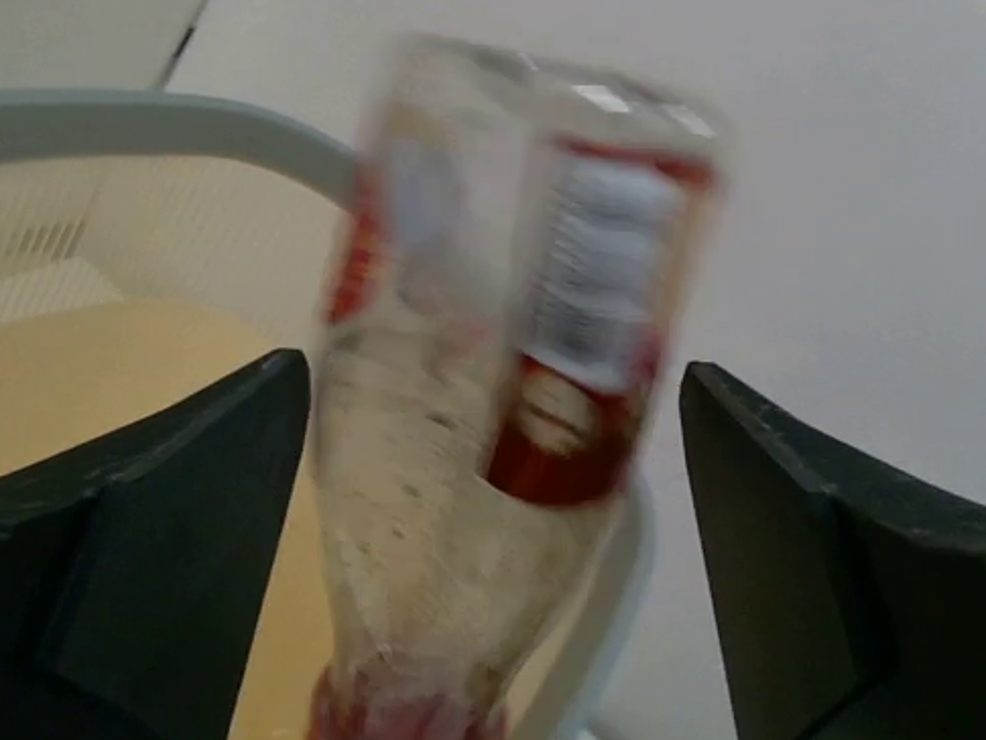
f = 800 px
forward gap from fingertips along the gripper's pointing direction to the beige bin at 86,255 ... 13 centimetres
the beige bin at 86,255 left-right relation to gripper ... Left
